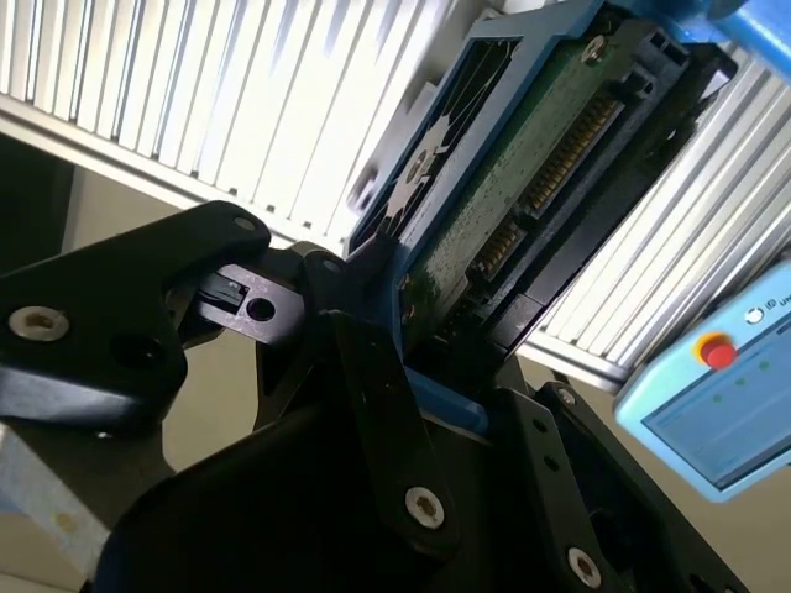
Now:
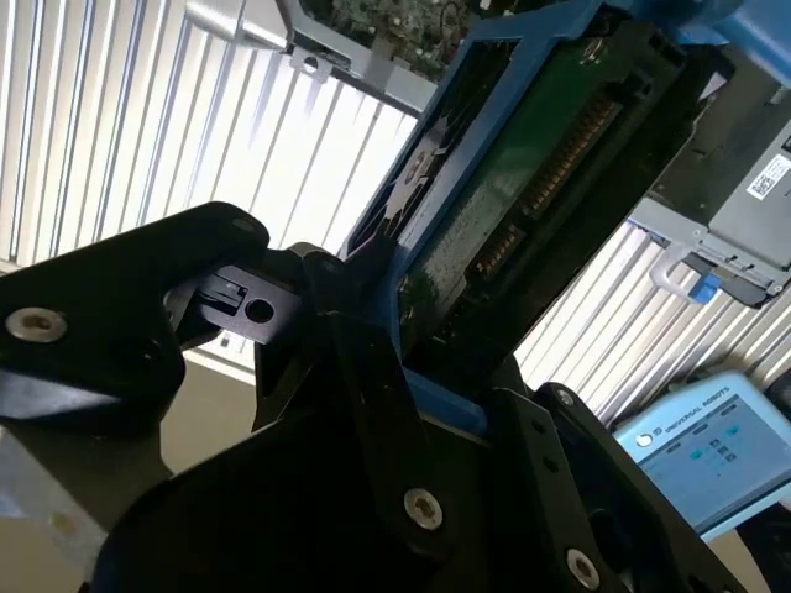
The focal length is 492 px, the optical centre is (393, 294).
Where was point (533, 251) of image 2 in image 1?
moved
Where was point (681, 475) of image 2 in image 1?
[788, 363]
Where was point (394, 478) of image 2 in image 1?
on the gripper
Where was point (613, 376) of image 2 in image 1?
[714, 242]
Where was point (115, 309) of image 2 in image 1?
on the gripper
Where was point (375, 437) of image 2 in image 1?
on the gripper
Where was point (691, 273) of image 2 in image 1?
out of view
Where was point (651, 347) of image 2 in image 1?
[763, 204]
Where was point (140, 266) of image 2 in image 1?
on the gripper
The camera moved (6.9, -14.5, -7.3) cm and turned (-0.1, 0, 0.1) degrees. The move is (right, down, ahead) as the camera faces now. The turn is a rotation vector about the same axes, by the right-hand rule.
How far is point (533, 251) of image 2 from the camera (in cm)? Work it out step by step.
Same point in image 1: it moved, so can't triangulate
Estimated depth ≈ 10.5 cm
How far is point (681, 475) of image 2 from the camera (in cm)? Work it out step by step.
Same point in image 1: (788, 363)
Lens distortion: small
Corrected for the turn = (788, 363) rotated by (0.1, 0, -0.1) degrees = (788, 361)
Disparity in y = 361 − 475 = -114 px
Pixels from centre = 361 − 294 = 67 px
Depth = (focal length × move down − pixels from centre × move ahead) / disparity = (492 × (-14.5) − 67 × (-7.3)) / (-114) = (-7134 − (-489.1)) / (-114) = -6644.9 / (-114) = 58.3 cm
